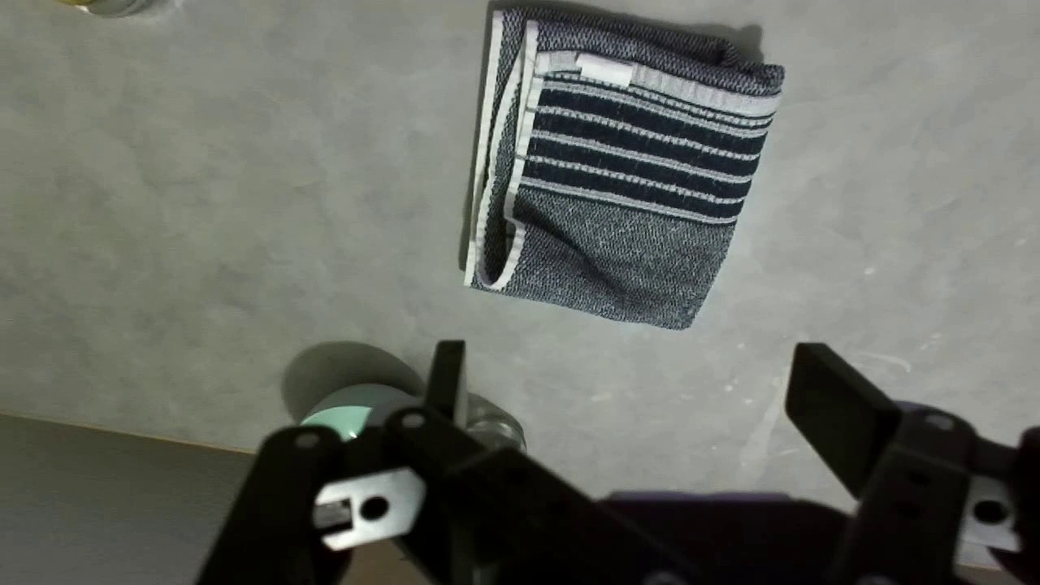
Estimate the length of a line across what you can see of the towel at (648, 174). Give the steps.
True size ≈ 21.4 cm
Edge pixels: (478, 141), (747, 194)
Size in the image = √((747 - 478)² + (194 - 141)²) = 274 px
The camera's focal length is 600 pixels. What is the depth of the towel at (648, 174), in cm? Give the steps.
Depth = focal length × true size / size in the image = 600 × 21.4 / 274 = 46.9 cm
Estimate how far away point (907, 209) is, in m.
0.507
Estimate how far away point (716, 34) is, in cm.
44.2
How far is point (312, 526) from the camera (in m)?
0.089
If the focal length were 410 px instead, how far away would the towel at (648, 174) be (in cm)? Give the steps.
Depth = focal length × true size / size in the image = 410 × 21.4 / 274 = 32.0 cm
